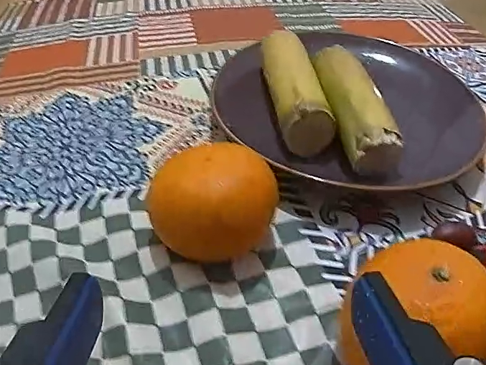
Operator: whats closer to the camera the big orange at (213, 197) or the dark round plate at (441, 119)
A: the big orange
B: the dark round plate
Robot: A
Operator: To grasp the big orange at (213, 197), what opening width is needed?
A: 61 millimeters
B: 125 millimeters
Robot: A
